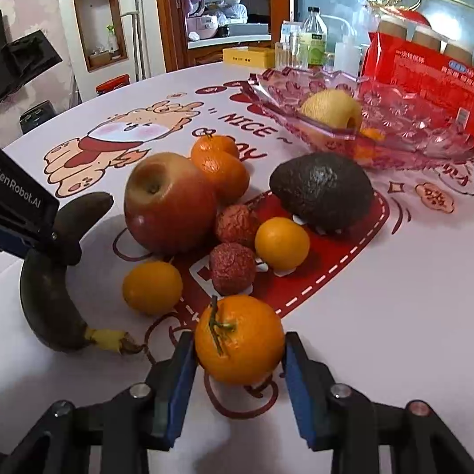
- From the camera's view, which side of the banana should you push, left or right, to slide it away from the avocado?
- right
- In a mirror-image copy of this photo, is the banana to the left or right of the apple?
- right
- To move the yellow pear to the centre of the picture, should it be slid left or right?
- left
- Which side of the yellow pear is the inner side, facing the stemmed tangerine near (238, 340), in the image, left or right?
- left
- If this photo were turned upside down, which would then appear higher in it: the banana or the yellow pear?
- the banana
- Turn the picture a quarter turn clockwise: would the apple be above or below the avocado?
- above
